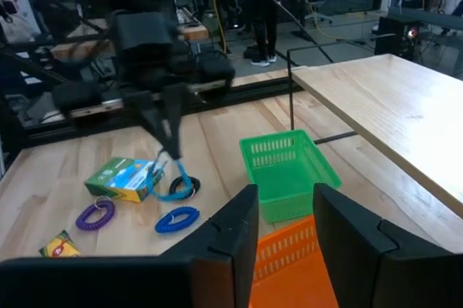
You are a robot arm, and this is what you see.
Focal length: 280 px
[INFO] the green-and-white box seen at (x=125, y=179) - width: 0.112 meters
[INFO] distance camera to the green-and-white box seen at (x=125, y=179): 0.439 meters
